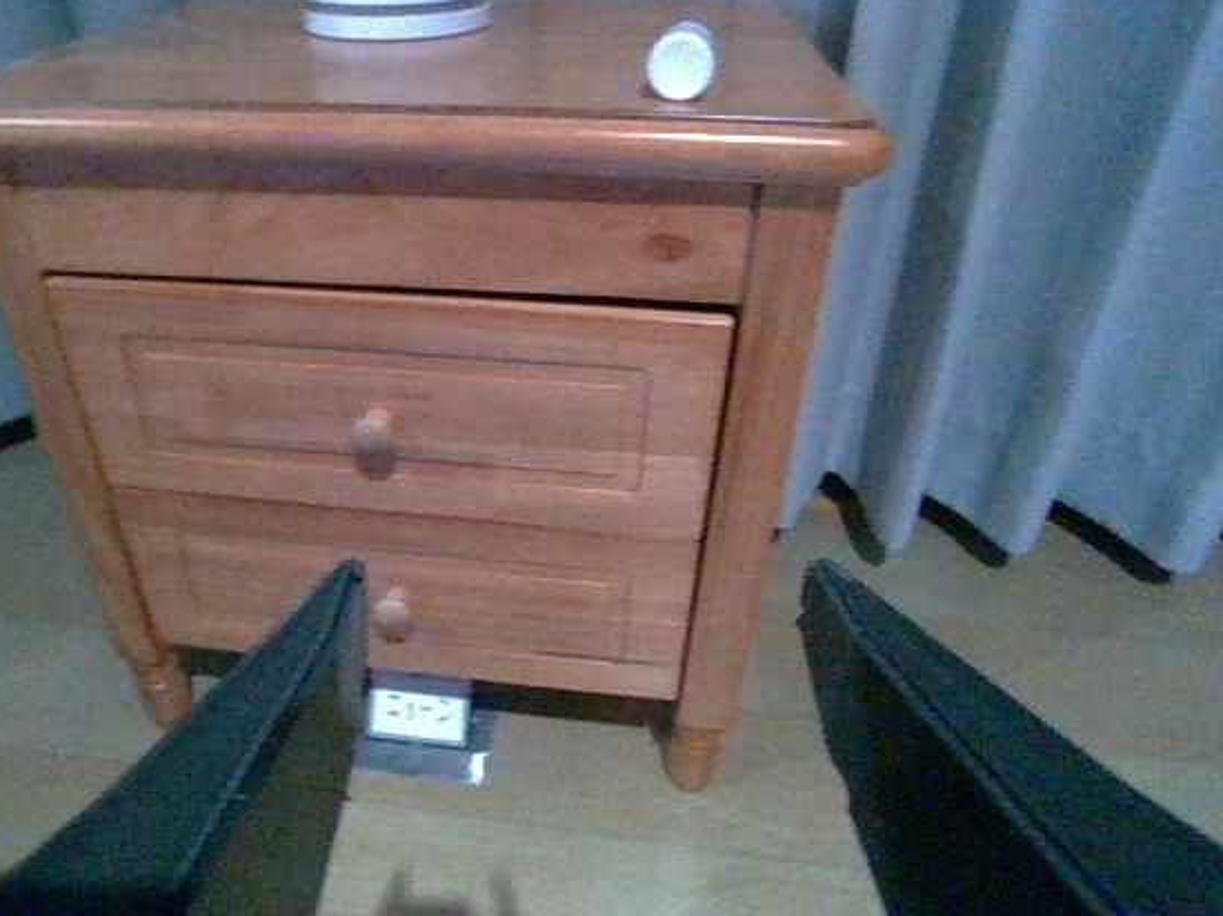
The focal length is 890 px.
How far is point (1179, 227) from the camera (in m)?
0.715
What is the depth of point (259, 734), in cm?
7.2
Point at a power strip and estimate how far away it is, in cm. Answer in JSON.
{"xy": [421, 714], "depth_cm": 69.0}
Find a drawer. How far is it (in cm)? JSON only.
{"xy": [201, 392], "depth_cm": 53.3}
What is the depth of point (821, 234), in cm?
42.6
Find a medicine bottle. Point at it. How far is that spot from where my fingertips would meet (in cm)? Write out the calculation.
Where the fingertips would meet: at (581, 591), depth: about 10.0 cm
Medicine bottle: at (683, 61), depth: about 41.6 cm
Forward = object depth - fingertip depth = 41.6 - 10.0 = 31.6 cm
Right of the fingertips: about 7.3 cm
Down from the fingertips: about -17.9 cm
Straight-line distance = sqrt(forward^2 + right^2 + down^2) = sqrt(31.6^2 + 7.3^2 + (-17.9)^2) = 37.0 cm
